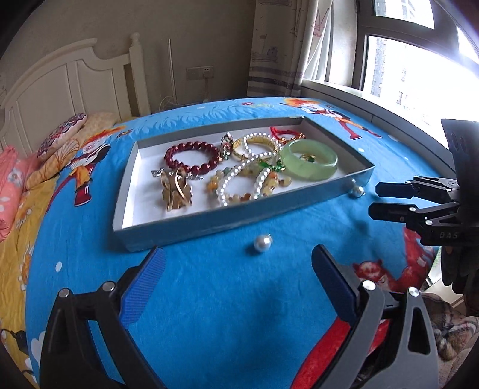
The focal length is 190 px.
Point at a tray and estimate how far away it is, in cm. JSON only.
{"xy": [143, 224], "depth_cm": 12.5}
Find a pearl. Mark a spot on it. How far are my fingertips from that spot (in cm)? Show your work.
Where the fingertips would meet: pixel (238, 245), depth ≈ 13.1 cm
Pearl: pixel (263, 242), depth ≈ 14.2 cm
Forward = object depth - fingertip depth = 14.2 - 13.1 = 1.1 cm
Right of the fingertips ≈ 2.0 cm
Down from the fingertips ≈ 0.1 cm
Total distance = √(forward² + right² + down²) = √(1.1² + 2.0² + 0.1²) = 2.3 cm
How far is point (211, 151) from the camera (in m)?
0.249
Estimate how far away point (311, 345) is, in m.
0.088
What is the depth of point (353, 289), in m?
0.061
